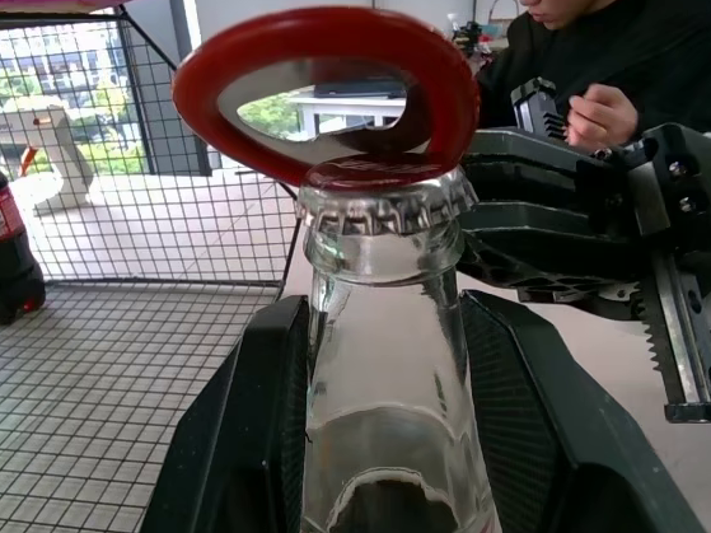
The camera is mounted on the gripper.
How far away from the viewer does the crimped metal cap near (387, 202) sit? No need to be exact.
approx. 78 millimetres
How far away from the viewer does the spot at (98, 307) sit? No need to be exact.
approx. 366 millimetres
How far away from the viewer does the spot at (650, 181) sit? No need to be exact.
approx. 135 millimetres
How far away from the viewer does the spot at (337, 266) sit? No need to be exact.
approx. 86 millimetres
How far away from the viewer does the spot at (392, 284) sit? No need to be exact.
approx. 85 millimetres
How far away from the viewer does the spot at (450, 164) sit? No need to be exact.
approx. 83 millimetres
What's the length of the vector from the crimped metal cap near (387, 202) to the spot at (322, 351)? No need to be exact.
approx. 34 millimetres
